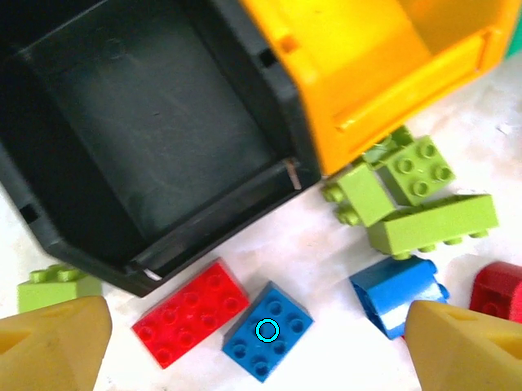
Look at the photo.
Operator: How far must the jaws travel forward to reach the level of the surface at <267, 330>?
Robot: Approx. 6.4 centimeters
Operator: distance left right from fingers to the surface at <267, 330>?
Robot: Right by 0.6 centimeters
